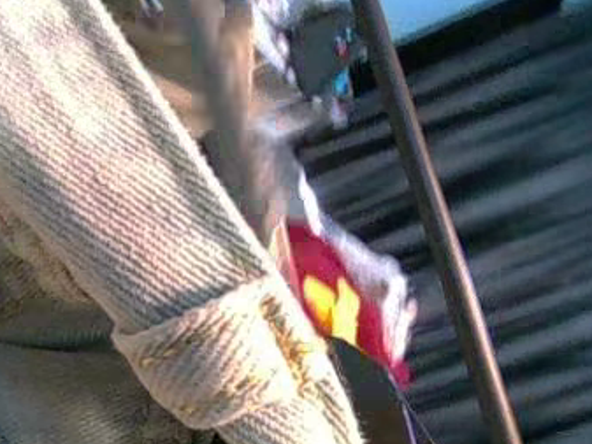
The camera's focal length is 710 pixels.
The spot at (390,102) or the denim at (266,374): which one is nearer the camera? denim at (266,374)
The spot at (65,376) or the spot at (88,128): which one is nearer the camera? spot at (88,128)
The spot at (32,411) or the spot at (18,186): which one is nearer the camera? spot at (18,186)
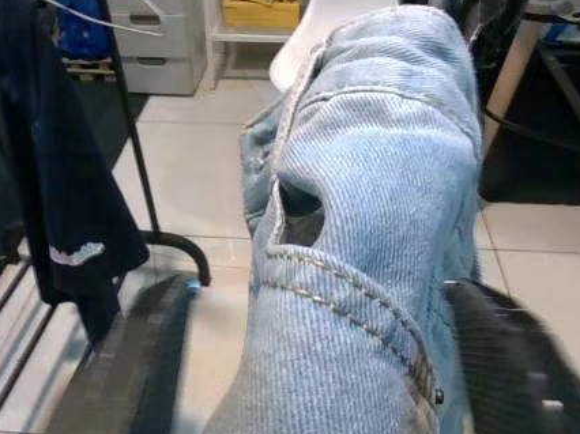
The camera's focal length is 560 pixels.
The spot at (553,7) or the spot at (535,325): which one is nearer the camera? spot at (535,325)
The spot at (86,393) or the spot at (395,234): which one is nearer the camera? spot at (86,393)
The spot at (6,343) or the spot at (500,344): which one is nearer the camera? spot at (500,344)
